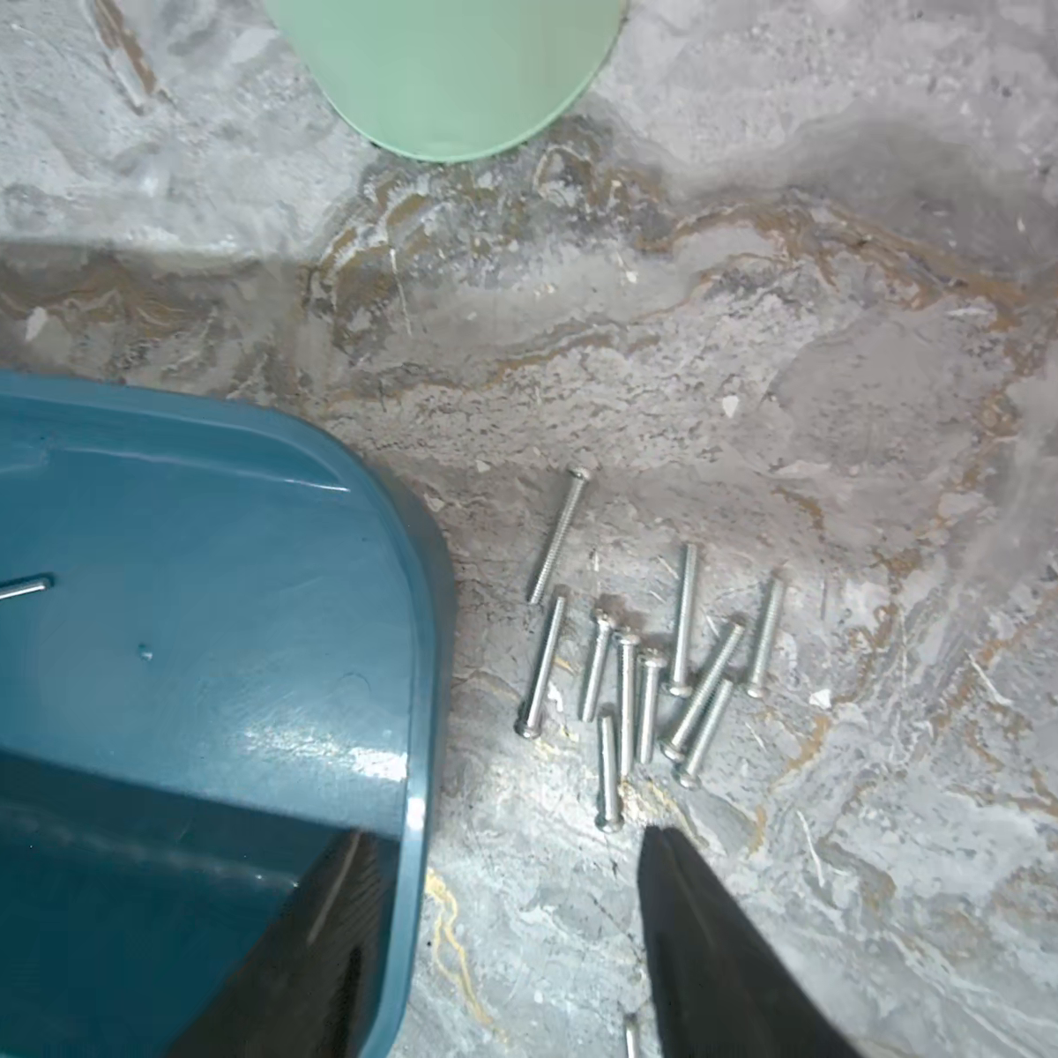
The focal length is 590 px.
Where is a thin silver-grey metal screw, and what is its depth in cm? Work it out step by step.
Pixel: (579, 475)
Endpoints: (536, 604), (581, 468)
Size in the image = √((581 − 536)² + (604 − 468)²) = 143 px
True size ≈ 4.2 cm
Depth = focal length × true size / size in the image = 590 × 4.2 / 143 = 17.3 cm
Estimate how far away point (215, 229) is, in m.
0.198
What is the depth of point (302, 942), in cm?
6.9
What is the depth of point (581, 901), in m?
0.194
